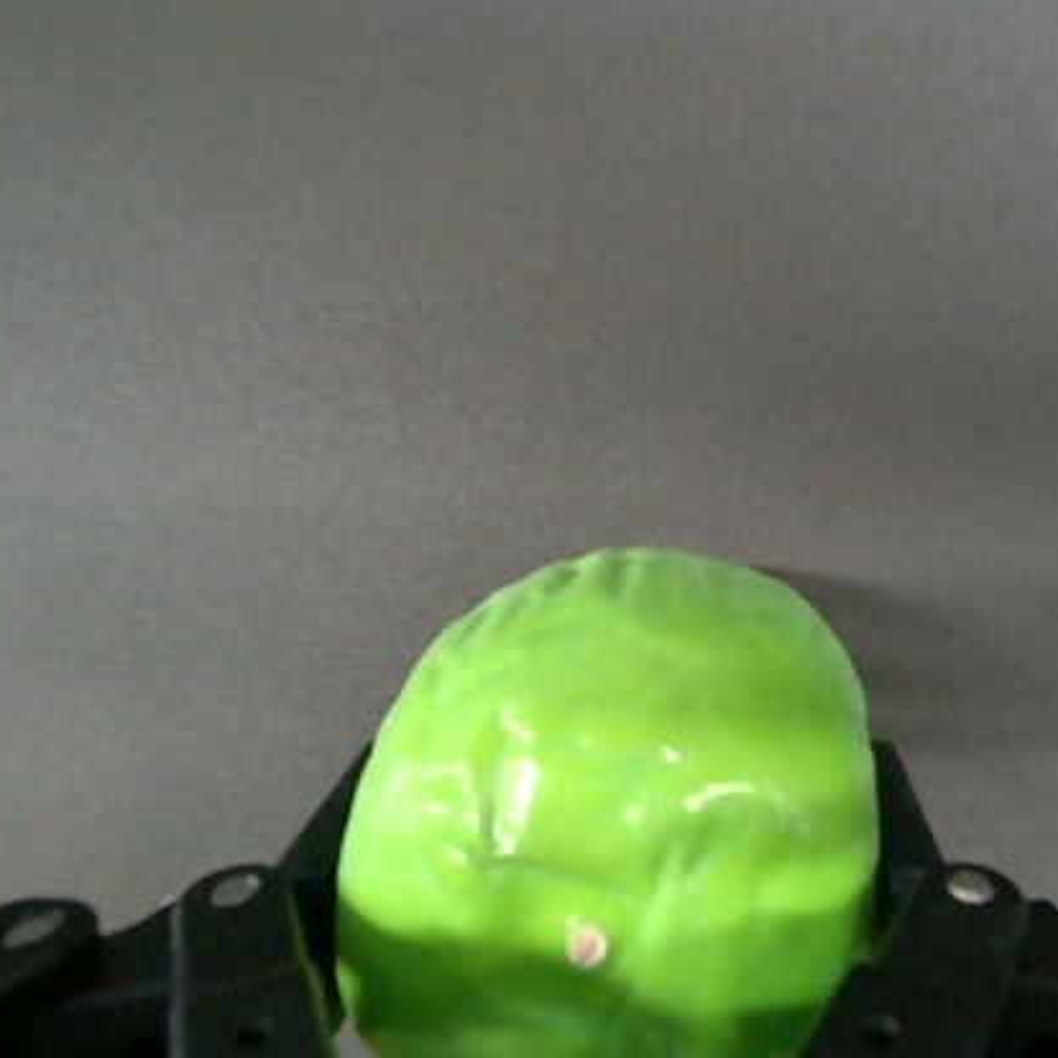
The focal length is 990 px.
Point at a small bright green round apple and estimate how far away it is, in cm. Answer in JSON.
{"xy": [612, 834], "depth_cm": 10.4}
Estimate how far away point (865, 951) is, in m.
0.112
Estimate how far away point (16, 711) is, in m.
0.185
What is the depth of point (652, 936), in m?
0.103
